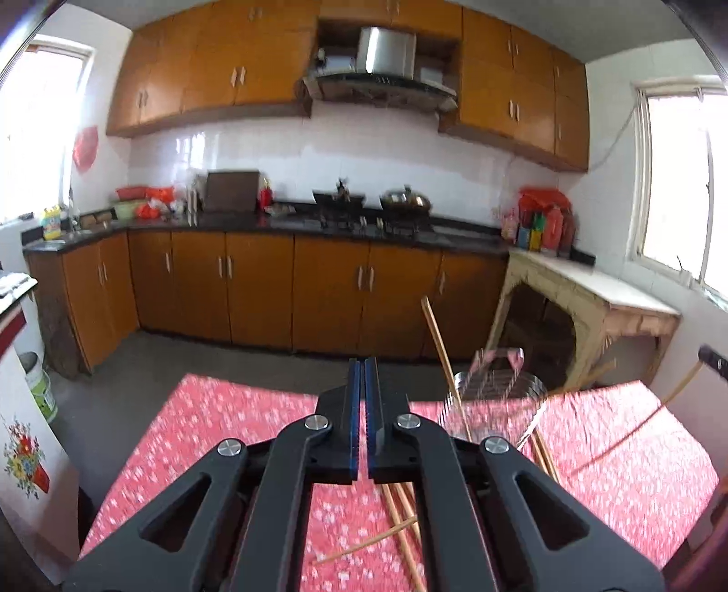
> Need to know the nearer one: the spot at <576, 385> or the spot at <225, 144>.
spot at <576, 385>
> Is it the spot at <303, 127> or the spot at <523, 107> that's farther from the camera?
spot at <303, 127>
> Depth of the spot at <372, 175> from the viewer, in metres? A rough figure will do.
1.8
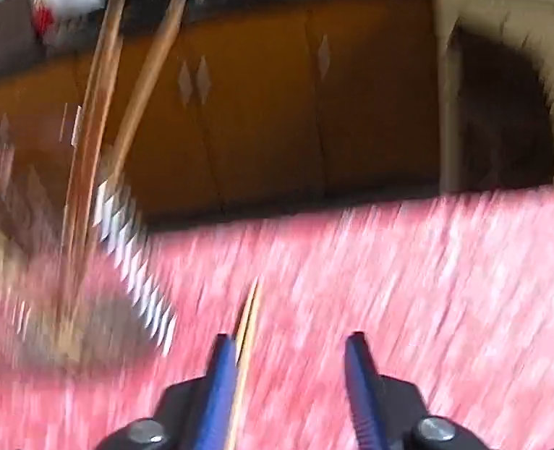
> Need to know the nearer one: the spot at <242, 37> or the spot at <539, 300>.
spot at <539, 300>
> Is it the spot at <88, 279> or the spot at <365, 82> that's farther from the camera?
spot at <365, 82>
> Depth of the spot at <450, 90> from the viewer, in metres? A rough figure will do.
1.2
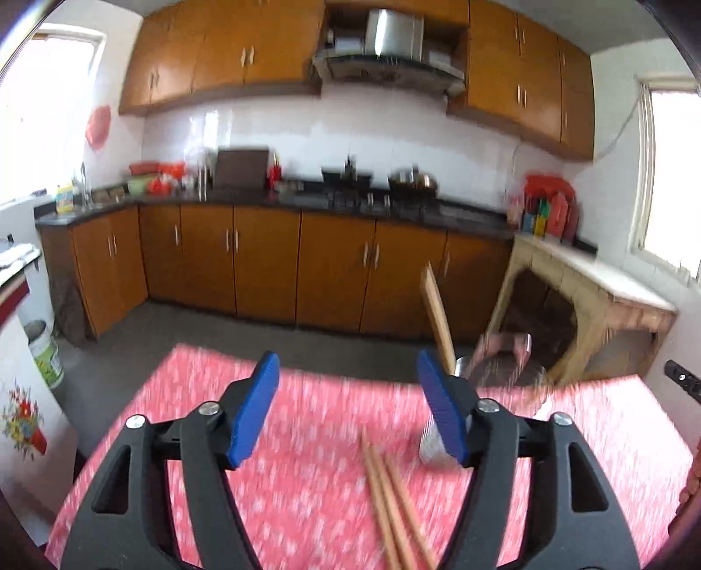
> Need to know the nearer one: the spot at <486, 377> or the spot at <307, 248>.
spot at <486, 377>
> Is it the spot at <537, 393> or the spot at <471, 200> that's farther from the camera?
spot at <471, 200>
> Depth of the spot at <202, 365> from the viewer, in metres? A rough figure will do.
0.4
